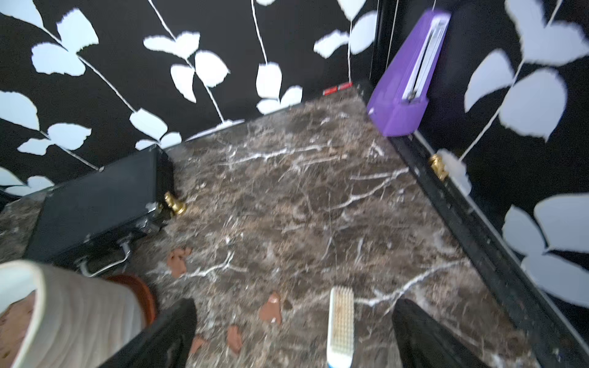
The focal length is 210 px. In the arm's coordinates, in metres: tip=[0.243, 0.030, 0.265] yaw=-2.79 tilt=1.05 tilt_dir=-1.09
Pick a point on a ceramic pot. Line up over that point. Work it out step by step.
Ceramic pot: pixel (89, 317)
Where the gripper would land: (330, 325)
Gap right in the image ~ -0.306 m
Gap up in the image ~ 0.005 m
Image right, in the arm's axes = (cos(yaw), sin(yaw)) = (cos(-2.79), sin(-2.79)) = (-0.939, -0.344)
Image up, in the arm's axes = (-sin(yaw), cos(yaw)) = (0.344, -0.939)
Move = gap right * image right + gap up * image up = -0.306 * (-0.939, -0.344) + 0.005 * (0.344, -0.939) = (0.289, 0.101) m
Goal = tip + move = (0.243, 0.030) + (0.289, 0.101) = (0.532, 0.131) m
Length of the move = sqrt(0.289**2 + 0.101**2) = 0.306 m
Lined up before moving (within 0.02 m)? 0.306 >= 0.02, so no
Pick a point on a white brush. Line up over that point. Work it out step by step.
White brush: pixel (340, 344)
Where the gripper would land: (330, 325)
Gap right in the image ~ 0.013 m
Gap up in the image ~ -0.020 m
Image right, in the arm's axes = (cos(yaw), sin(yaw)) = (cos(-2.79), sin(-2.79)) = (-0.939, -0.344)
Image up, in the arm's axes = (-sin(yaw), cos(yaw)) = (0.344, -0.939)
Move = gap right * image right + gap up * image up = 0.013 * (-0.939, -0.344) + (-0.020) * (0.344, -0.939) = (-0.019, 0.014) m
Goal = tip + move = (0.243, 0.030) + (-0.019, 0.014) = (0.224, 0.044) m
Length of the move = sqrt((-0.019)**2 + 0.014**2) = 0.024 m
Lined up before moving (within 0.02 m)? 0.024 >= 0.02, so no
